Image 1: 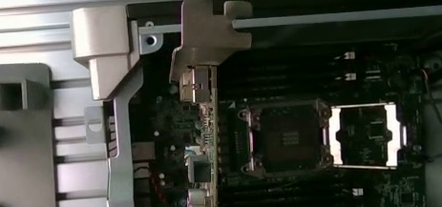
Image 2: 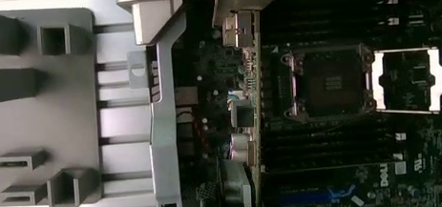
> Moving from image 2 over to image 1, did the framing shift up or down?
up
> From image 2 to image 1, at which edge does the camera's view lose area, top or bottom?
bottom
